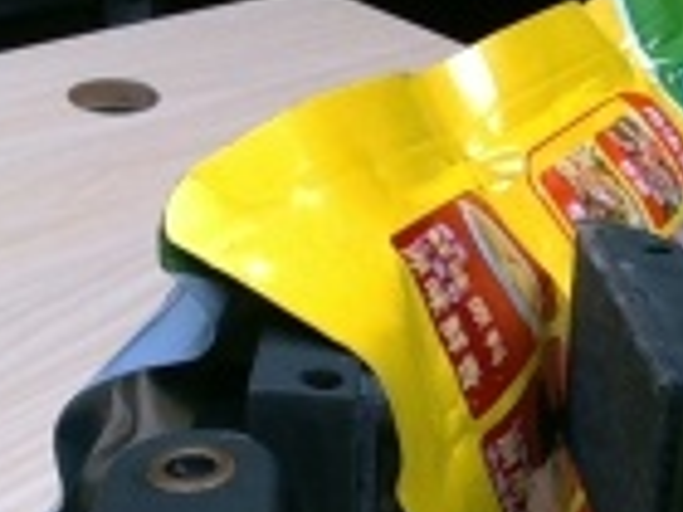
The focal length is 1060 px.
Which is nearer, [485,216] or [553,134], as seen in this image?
[485,216]

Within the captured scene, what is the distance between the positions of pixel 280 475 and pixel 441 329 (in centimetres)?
3.0

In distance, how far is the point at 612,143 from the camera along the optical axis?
0.150 metres

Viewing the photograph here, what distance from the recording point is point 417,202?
0.109 m

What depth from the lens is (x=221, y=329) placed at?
3.81 inches

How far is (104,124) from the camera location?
57.2 cm

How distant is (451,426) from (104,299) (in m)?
0.350

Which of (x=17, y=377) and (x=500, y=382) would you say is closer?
(x=500, y=382)

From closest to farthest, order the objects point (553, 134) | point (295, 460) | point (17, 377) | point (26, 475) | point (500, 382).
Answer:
1. point (295, 460)
2. point (500, 382)
3. point (553, 134)
4. point (26, 475)
5. point (17, 377)

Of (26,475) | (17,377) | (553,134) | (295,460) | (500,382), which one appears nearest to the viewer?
(295,460)

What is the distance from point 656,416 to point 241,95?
0.556 m

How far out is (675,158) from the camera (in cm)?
16.2

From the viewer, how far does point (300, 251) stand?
3.82 inches

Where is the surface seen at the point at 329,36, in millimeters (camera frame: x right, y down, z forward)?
(-7, -146, 719)

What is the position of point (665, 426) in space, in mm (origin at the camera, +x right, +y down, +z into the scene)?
(25, 13, 79)

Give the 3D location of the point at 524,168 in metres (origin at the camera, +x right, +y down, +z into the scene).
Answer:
(0.023, -0.011, 0.129)

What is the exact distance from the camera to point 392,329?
9.7 cm

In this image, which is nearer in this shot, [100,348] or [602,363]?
[602,363]

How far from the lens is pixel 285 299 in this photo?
3.68 inches

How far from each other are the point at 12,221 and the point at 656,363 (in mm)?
431

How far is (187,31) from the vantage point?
702mm

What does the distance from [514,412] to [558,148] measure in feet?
0.143
